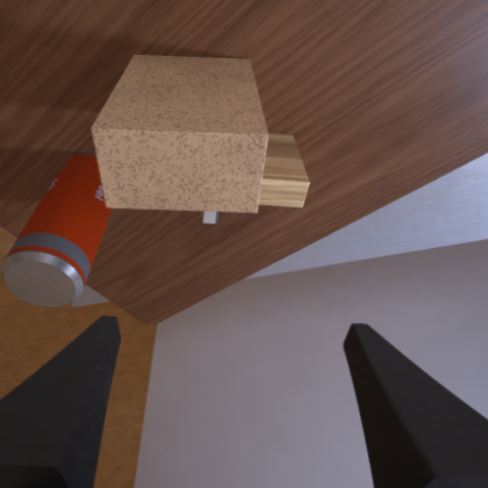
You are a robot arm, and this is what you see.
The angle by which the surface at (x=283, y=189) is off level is 0 degrees.
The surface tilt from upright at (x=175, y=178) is 90 degrees.
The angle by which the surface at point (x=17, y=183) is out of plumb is 90 degrees.
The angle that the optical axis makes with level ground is 49 degrees.
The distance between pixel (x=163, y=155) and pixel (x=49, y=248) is 10.3 cm.
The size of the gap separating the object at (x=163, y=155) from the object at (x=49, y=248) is 5.3 cm.
